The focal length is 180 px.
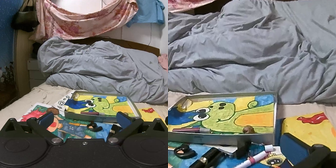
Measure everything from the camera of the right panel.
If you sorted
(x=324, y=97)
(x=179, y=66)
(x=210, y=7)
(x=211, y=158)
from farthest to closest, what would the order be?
(x=210, y=7) > (x=179, y=66) > (x=324, y=97) > (x=211, y=158)

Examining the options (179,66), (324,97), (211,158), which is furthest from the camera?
(179,66)

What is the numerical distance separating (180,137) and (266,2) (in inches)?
33.18

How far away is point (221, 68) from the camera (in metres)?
0.688

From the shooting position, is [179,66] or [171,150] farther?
[179,66]

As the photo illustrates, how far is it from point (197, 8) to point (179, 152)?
3.872 feet

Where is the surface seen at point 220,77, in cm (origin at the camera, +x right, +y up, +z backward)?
(-12.0, 2.4, -67.0)

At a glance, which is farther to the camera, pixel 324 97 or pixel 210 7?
pixel 210 7

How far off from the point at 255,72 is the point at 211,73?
17.3 cm

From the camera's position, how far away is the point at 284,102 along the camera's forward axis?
1.948 ft

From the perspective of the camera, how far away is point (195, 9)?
4.119ft

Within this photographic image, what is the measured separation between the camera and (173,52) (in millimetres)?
823

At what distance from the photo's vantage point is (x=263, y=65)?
2.264 feet

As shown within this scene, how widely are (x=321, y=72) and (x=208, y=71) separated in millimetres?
436

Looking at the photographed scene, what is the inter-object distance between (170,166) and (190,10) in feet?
3.992

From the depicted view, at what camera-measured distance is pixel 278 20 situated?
83.6 centimetres

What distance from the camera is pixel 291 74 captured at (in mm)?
631

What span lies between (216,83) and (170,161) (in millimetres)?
369

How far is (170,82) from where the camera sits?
75.3cm

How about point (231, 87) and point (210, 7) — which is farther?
point (210, 7)

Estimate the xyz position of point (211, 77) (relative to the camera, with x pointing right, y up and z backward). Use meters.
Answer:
(-0.160, 0.025, -0.681)

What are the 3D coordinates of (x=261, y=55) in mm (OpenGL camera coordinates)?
(41, 118, -716)

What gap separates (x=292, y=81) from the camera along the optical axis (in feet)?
2.003
